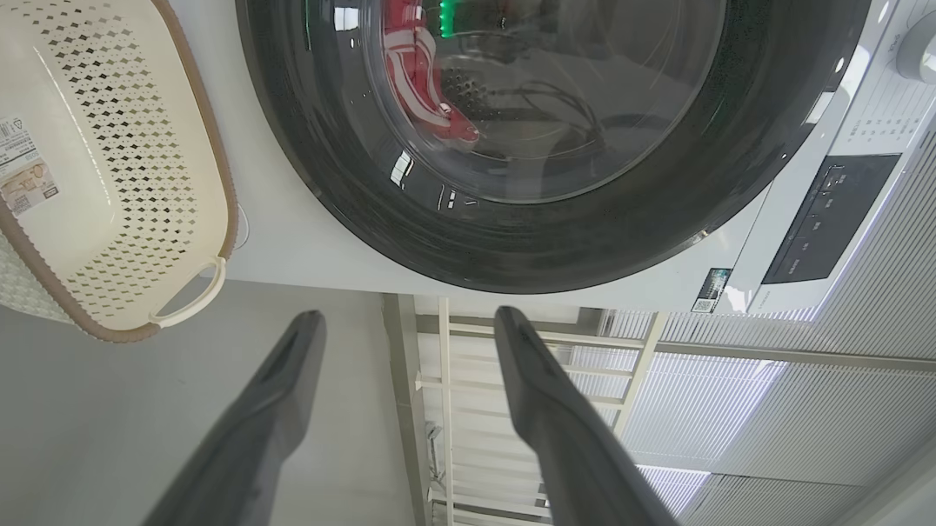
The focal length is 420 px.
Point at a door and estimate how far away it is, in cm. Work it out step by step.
Location: (284, 117)
Opposite edges: (267, 119), (805, 119)
Span in pixels = 805 - 267 = 538 px
Physical span: about 45.8 cm
Distance = focal length * physical span / span in pixels = 420 * 45.8 / 538 = 35.8 cm
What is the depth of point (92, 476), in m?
0.488
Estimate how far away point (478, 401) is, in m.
2.142
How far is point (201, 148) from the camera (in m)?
0.463
